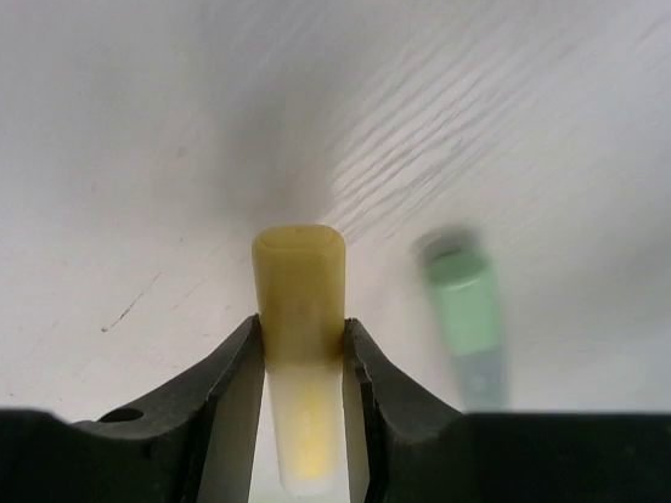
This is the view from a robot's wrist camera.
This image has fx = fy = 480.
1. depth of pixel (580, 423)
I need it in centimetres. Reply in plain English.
The depth of pixel (580, 423) is 3.4 cm.
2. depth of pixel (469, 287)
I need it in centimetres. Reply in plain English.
The depth of pixel (469, 287) is 19.6 cm.
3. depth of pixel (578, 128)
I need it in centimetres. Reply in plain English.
The depth of pixel (578, 128) is 16.9 cm.
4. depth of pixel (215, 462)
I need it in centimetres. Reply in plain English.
The depth of pixel (215, 462) is 7.7 cm.
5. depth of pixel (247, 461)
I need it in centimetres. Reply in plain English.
The depth of pixel (247, 461) is 11.2 cm.
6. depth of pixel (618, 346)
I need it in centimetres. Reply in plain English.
The depth of pixel (618, 346) is 25.2 cm.
